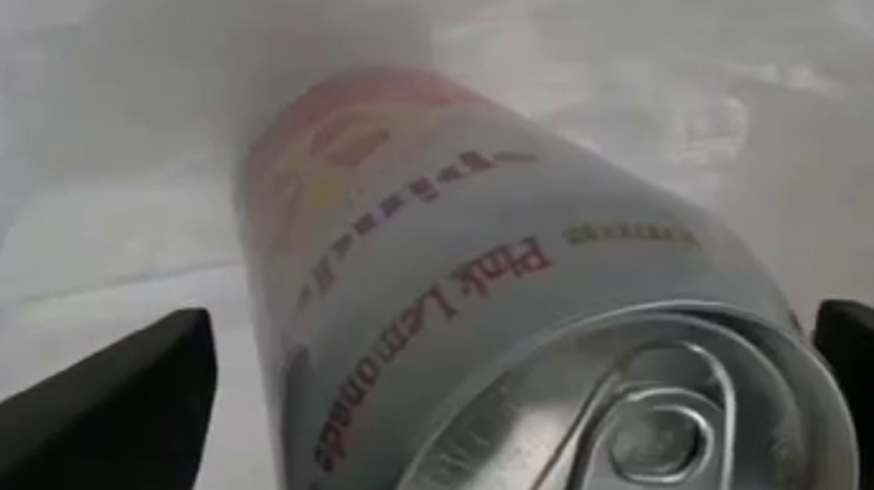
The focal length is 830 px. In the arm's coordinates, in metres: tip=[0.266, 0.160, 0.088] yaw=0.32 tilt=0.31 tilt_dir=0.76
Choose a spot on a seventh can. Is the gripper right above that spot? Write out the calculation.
Seventh can: at (504, 435)
Where the gripper would land: (508, 358)
Gap right in the picture ~ -0.010 m
Gap up in the picture ~ 0.002 m
Picture right, in the arm's axes = (cos(yaw), sin(yaw)) = (cos(0.32), sin(0.32)) = (0.949, 0.315)
Picture up, in the arm's axes = (-sin(yaw), cos(yaw)) = (-0.315, 0.949)
Move = gap right * picture right + gap up * picture up = -0.010 * (0.949, 0.315) + 0.002 * (-0.315, 0.949) = (-0.010, -0.001) m
Target = tip + move = (0.266, 0.160) + (-0.010, -0.001) = (0.256, 0.159) m
Length of the move = sqrt((-0.010)**2 + (-0.001)**2) = 0.010 m
Lined up (within 0.02 m)? 0.010 < 0.02, so yes
